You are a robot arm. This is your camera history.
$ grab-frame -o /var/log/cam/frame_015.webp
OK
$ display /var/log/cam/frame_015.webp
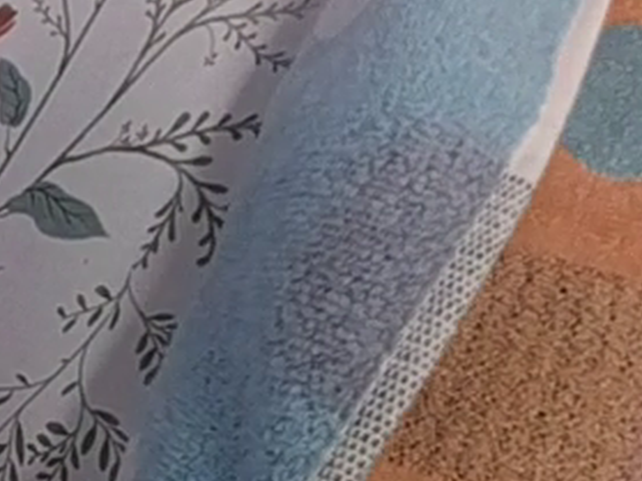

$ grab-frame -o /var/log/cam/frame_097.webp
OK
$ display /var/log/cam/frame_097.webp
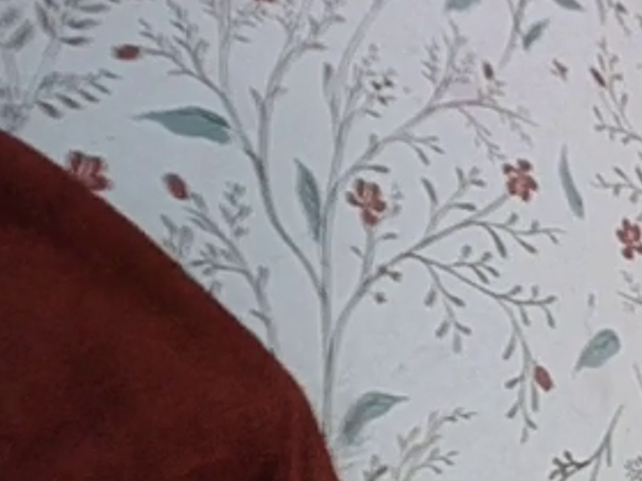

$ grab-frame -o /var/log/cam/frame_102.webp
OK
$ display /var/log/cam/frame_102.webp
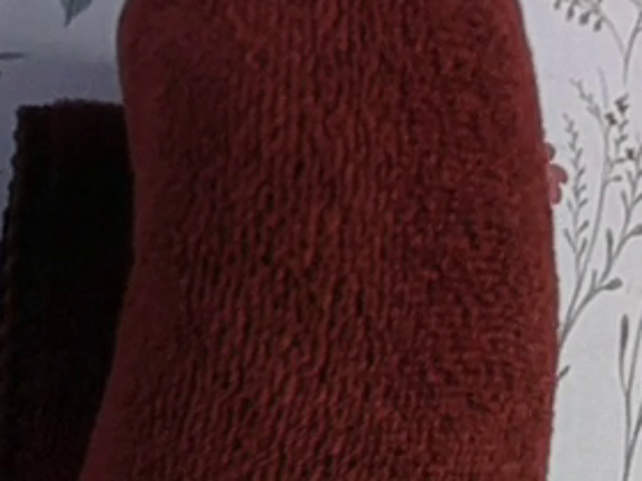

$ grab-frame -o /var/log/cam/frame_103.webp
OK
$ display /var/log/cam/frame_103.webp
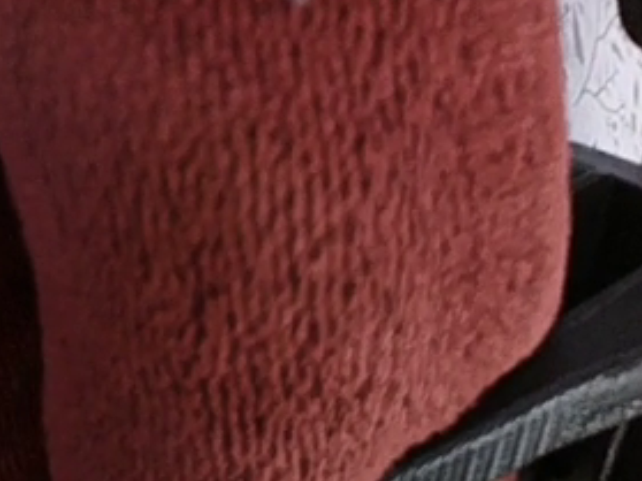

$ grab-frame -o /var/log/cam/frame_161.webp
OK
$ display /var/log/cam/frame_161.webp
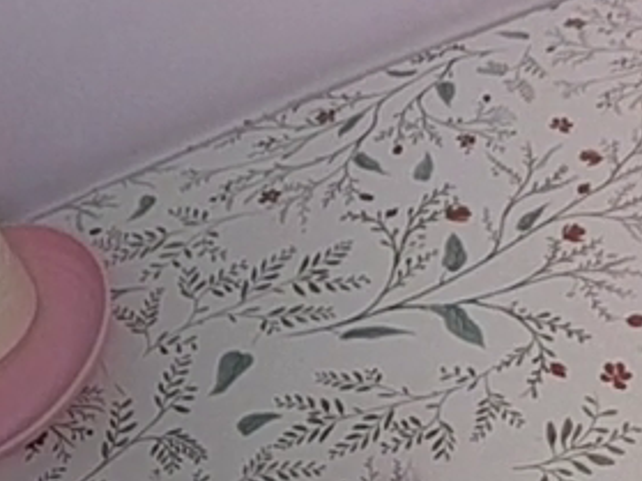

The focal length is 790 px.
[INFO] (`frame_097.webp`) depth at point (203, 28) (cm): 26
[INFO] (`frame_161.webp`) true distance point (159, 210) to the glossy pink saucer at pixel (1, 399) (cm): 18
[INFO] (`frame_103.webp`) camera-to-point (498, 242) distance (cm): 7
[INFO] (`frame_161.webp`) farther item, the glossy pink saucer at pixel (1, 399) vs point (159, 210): point (159, 210)
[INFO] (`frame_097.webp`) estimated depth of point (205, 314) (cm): 22
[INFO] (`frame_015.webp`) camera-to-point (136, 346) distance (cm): 21
